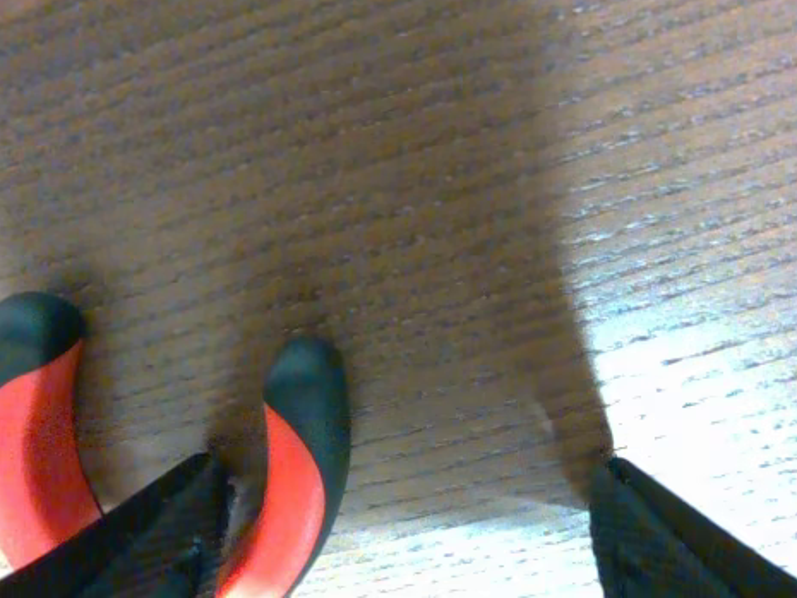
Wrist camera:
Input: I need to line up with the pliers at <83, 554>. How far sideways?
Output: left by 3.5 cm
Input: How far off is the pliers at <83, 554> from whoever took this picture?
Output: around 6.1 cm
